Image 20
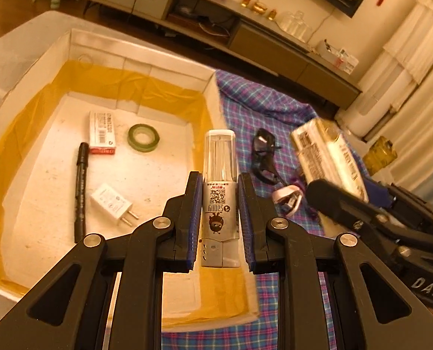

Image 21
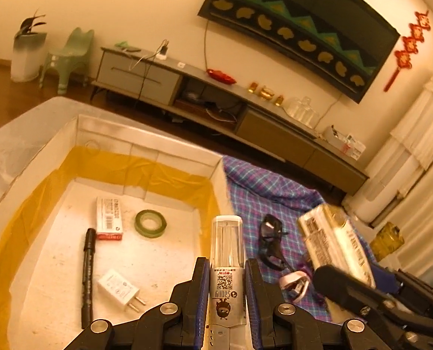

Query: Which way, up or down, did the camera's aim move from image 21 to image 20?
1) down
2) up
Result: 1
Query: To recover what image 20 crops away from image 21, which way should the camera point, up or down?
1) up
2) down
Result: 1
